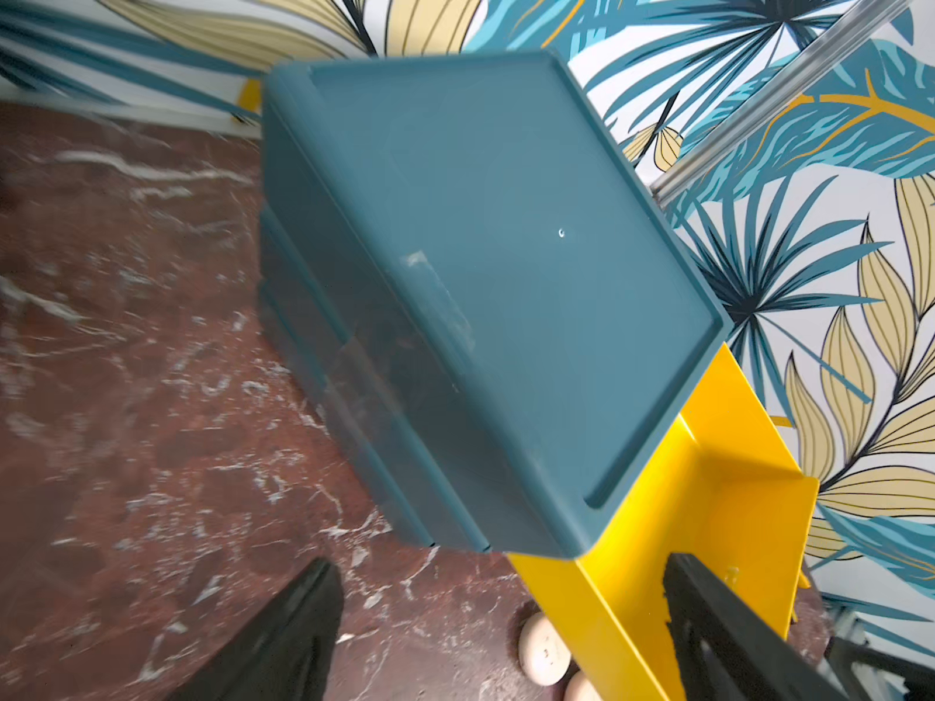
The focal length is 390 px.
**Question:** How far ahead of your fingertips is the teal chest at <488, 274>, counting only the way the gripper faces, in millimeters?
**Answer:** That'd be 98mm.

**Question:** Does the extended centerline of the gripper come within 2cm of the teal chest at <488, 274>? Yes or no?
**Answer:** No.

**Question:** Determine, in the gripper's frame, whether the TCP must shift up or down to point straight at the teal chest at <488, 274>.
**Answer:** Shift up.

